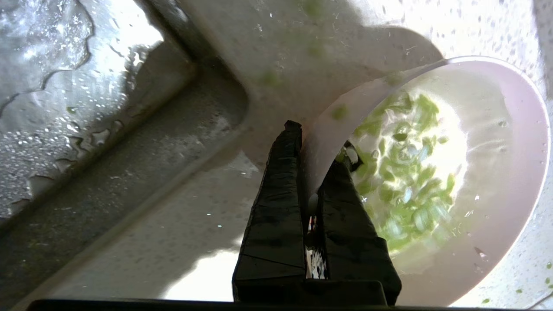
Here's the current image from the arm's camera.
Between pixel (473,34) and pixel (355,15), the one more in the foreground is pixel (355,15).
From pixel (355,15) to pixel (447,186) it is 11.6 cm.
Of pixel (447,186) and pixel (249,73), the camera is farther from pixel (447,186).
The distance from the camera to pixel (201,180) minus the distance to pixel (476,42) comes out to -3.4 cm.
